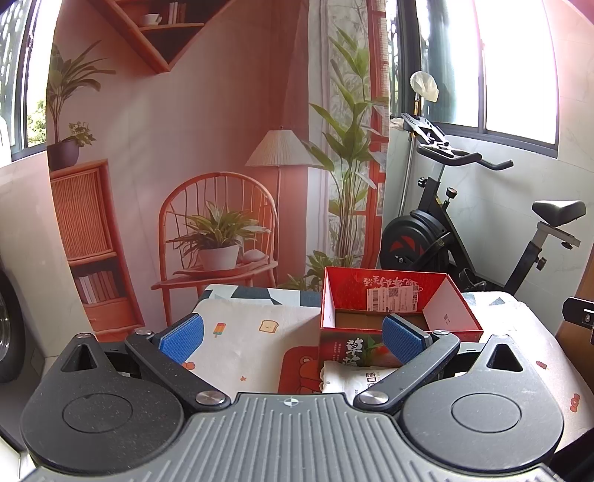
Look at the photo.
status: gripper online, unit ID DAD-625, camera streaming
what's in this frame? A two-fingered gripper with blue pads faces an open red box and a white package on a light printed cover, with an exercise bike and a wall picture of a chair and plants behind.
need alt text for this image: Gripper view of an open red box with an exercise bike in the background.
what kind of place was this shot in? A bright indoor room with windows and an exercise bike.
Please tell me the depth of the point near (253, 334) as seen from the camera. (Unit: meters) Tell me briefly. The point near (253, 334) sits about 0.619 m away.
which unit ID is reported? DAD-625
